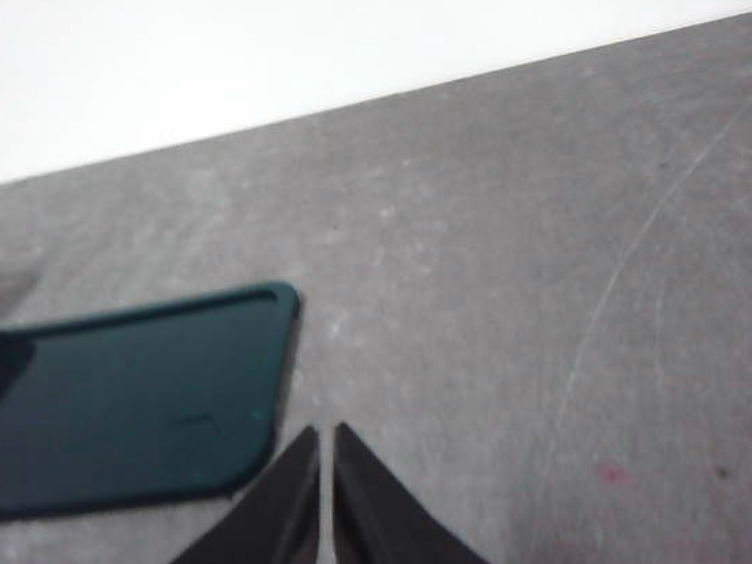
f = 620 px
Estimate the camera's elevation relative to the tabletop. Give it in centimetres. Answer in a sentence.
It's 20.9 cm up.
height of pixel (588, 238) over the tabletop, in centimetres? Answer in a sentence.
Its height is 0.0 cm.
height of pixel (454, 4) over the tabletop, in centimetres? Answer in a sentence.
It's 7.4 cm up.
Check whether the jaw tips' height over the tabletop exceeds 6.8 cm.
Yes
